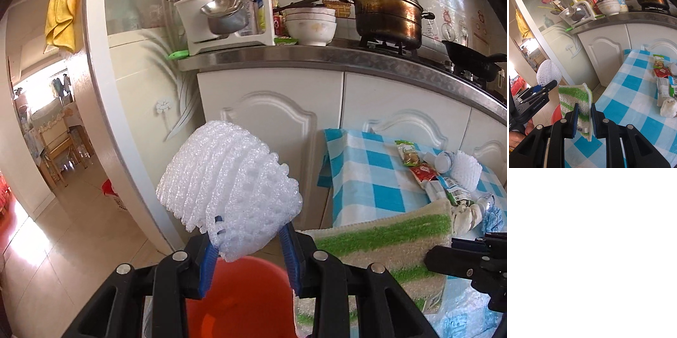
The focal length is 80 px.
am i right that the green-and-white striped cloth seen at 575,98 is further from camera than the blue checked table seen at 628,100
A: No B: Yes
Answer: A: No
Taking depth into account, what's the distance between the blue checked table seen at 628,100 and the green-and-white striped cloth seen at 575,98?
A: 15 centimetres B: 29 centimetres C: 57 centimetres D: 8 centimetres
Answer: A: 15 centimetres
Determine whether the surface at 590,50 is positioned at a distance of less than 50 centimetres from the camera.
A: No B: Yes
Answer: A: No
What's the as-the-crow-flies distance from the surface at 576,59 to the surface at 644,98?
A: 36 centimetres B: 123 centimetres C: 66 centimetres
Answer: C: 66 centimetres
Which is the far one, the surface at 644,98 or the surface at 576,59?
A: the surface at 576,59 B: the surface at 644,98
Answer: A: the surface at 576,59
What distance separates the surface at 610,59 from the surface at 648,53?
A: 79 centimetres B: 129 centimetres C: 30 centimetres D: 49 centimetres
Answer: C: 30 centimetres
